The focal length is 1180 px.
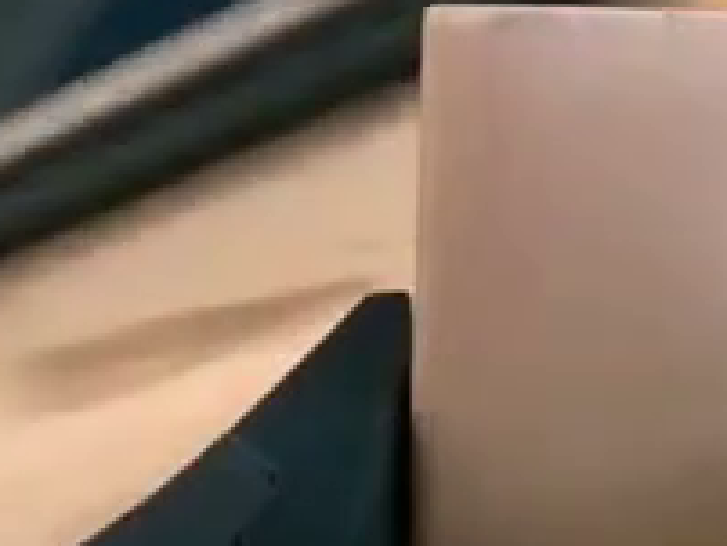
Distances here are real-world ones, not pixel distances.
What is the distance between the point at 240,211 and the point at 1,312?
7.6cm

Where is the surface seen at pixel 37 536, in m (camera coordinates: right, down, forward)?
(-0.077, 0.062, 0.293)

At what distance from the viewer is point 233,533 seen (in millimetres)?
66

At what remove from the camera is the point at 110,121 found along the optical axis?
12.34 inches

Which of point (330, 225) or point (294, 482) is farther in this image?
point (330, 225)

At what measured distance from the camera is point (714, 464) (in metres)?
0.081

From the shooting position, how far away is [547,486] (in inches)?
3.28

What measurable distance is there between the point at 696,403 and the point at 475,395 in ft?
0.050

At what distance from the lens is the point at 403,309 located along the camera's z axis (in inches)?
4.03

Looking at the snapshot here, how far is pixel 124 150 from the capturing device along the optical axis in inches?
12.21

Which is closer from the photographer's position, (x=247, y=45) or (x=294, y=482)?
(x=294, y=482)

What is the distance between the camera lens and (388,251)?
272 mm

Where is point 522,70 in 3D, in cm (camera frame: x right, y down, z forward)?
(1.1, -1.4, 8.1)

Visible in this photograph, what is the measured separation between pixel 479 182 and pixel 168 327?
0.728ft

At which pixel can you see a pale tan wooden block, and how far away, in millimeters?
(631, 283), 81 millimeters

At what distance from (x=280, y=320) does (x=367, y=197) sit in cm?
3.5

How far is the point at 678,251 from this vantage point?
0.081 metres
